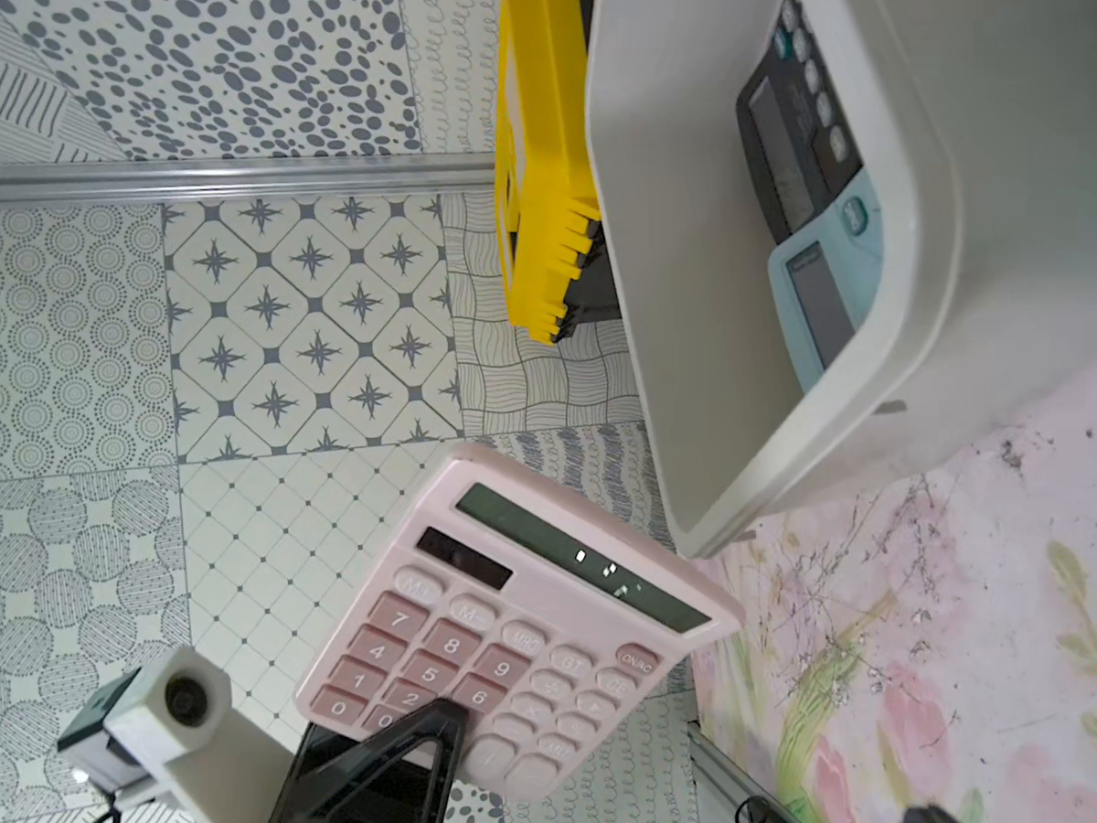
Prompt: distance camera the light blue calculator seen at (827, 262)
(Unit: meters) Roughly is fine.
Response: Roughly 0.30 meters.

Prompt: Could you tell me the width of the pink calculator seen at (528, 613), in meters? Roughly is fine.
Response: The pink calculator seen at (528, 613): about 0.11 meters.

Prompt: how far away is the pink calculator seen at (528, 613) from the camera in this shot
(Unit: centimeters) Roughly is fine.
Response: It's 22 centimeters away.

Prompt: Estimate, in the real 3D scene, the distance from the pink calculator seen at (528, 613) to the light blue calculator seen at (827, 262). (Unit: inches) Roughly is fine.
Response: About 8 inches apart.

